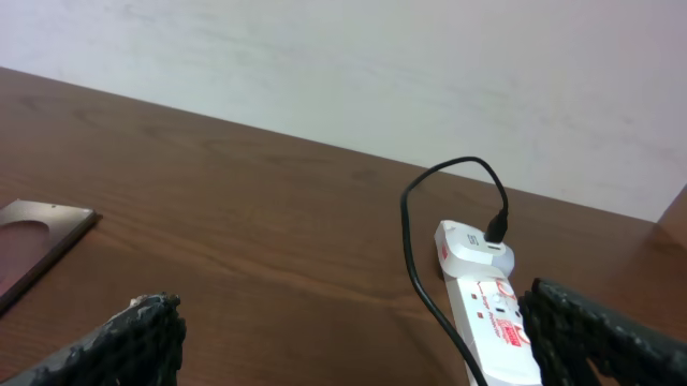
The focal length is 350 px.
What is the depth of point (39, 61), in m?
0.606
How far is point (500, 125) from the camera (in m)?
0.573
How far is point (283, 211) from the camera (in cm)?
42.1
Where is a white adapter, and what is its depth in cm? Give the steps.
Location: (476, 261)
Opposite edges: (452, 311), (515, 297)
Apparent size = sqrt((515 - 452)^2 + (311 - 297)^2) = 65 px
True size ≈ 6.5 cm
Depth = focal length * true size / apparent size = 350 * 6.5 / 65 = 35.0 cm
